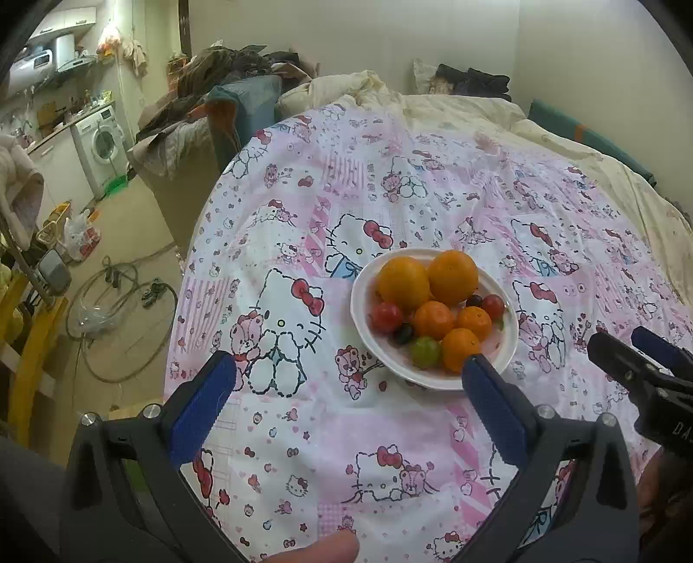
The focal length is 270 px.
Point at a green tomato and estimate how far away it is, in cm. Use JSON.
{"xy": [425, 352], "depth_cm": 23.8}
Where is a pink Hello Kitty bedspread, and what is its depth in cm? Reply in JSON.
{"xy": [390, 199], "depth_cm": 43.4}
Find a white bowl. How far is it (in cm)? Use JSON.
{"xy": [511, 347], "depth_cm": 24.1}
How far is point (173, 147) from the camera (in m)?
0.54
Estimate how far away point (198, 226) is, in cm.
33.8
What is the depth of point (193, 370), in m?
0.25
